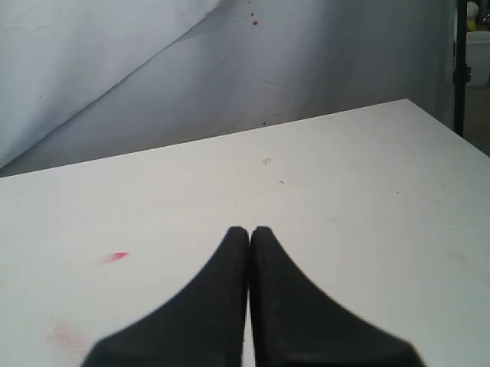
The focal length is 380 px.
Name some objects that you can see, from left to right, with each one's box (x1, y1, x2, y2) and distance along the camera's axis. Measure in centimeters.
- black metal pole: [454, 0, 467, 137]; 93.5 cm
- white plastic bucket: [466, 31, 490, 86]; 269.4 cm

